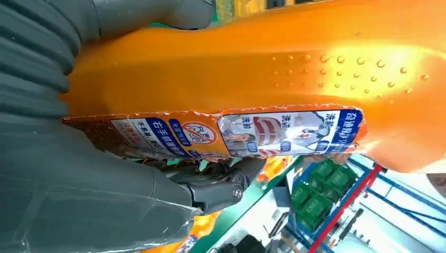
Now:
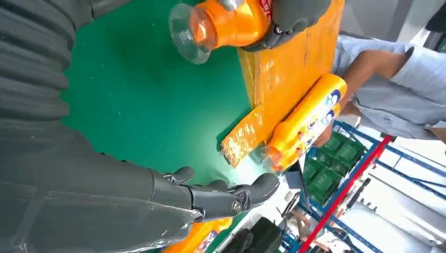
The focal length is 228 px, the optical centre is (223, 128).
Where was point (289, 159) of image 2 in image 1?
[274, 170]
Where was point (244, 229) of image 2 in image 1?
[228, 244]
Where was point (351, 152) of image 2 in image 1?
[342, 179]
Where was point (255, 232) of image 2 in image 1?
[240, 247]
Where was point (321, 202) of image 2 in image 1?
[312, 228]
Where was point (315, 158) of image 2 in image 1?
[307, 184]
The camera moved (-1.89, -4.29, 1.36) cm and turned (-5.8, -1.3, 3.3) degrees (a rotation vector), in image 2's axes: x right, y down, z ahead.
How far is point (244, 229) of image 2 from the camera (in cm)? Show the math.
In image 1: (228, 244)
Lens distortion: small
Corrected for the turn = (228, 244) rotated by (5.8, 1.3, -3.3) degrees = (239, 216)
Parallax in y = 216 - 229 = -13 px
Pixels from centre = 216 - 128 = 88 px
Depth = (focal length * move down - pixels from centre * move ahead) / parallax = (228 * (-4.29) - 88 * 1.36) / (-13) = (-978.12 - 119.68) / (-13) = -1097.8 / (-13) = 84.4 cm
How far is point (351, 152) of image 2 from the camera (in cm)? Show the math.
In image 1: (342, 179)
Lens distortion: small
Corrected for the turn = (342, 179) rotated by (5.8, 1.3, -3.3) degrees = (349, 149)
Parallax in y = 149 - 152 = -3 px, too small to triangulate
Estimated depth ~ 290.5 cm
